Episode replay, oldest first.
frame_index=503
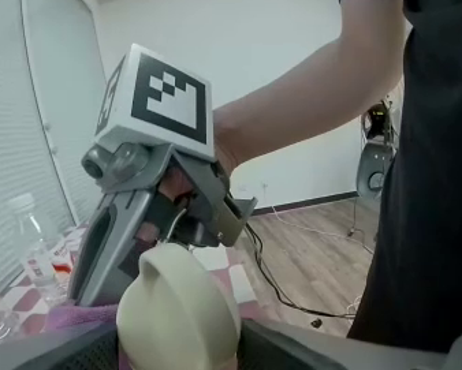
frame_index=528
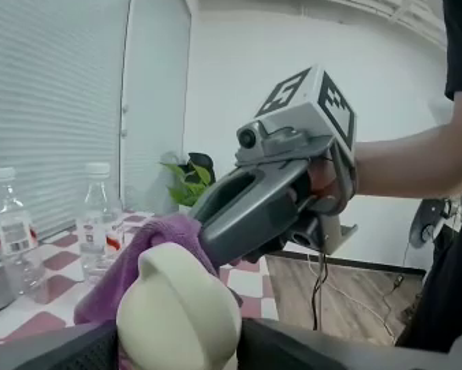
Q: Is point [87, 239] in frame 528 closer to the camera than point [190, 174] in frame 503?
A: No
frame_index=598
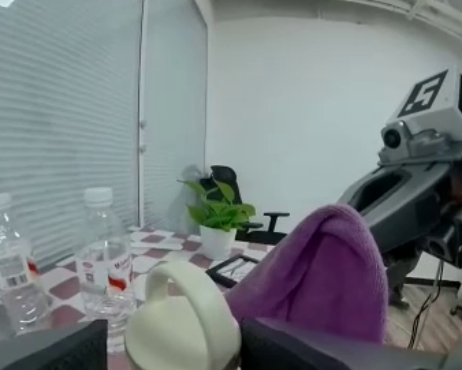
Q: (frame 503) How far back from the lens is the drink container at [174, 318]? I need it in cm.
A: 6.6 cm
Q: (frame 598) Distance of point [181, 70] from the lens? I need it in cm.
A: 128.5 cm
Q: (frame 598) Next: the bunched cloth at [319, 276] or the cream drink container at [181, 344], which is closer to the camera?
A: The cream drink container
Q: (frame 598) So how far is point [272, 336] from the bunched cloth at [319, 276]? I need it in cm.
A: 6.7 cm
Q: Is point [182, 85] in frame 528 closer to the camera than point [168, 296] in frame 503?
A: No
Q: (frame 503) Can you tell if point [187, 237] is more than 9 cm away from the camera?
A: Yes
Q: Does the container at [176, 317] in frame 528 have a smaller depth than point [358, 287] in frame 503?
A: Yes
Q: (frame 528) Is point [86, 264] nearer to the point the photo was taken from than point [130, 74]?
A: Yes
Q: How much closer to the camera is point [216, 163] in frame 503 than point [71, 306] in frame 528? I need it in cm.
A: 9.1 cm
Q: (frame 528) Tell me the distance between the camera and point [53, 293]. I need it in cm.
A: 24.3 cm
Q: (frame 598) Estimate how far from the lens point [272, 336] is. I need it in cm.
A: 6.3 cm
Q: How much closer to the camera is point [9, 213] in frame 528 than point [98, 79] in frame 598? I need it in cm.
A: 40.3 cm
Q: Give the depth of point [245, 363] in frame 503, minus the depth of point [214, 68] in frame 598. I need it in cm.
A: -185.9 cm
